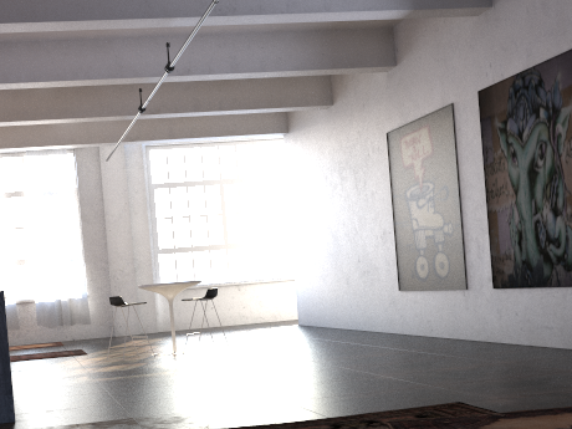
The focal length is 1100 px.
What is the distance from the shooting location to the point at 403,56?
14.1 m

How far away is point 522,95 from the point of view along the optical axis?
10982mm

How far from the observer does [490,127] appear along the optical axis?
1173 centimetres

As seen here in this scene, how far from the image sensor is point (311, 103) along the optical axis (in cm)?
1710

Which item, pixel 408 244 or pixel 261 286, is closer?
pixel 408 244

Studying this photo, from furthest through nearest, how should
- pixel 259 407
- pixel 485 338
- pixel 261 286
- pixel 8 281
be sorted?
1. pixel 261 286
2. pixel 8 281
3. pixel 485 338
4. pixel 259 407

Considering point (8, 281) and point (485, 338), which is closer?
point (485, 338)

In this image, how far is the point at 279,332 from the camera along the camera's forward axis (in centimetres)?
1788

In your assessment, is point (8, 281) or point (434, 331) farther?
point (8, 281)

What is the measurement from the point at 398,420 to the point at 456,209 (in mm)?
6742

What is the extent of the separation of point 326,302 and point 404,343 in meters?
5.46

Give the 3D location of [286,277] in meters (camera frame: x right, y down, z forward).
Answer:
(0.01, 1.32, 22.85)

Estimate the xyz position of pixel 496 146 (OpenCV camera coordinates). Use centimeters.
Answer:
(218, -70, 1161)

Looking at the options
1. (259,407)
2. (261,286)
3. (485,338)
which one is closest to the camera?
(259,407)

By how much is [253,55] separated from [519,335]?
197 inches

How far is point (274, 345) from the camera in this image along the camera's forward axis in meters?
14.6

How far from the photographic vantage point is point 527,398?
272 inches

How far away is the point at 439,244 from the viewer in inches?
523

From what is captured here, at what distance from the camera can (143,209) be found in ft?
72.1

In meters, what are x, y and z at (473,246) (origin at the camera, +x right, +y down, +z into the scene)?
(2.08, 0.37, 12.34)

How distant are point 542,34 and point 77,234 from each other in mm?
12982

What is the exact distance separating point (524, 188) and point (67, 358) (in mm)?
7278

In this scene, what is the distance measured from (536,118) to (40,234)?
42.5ft
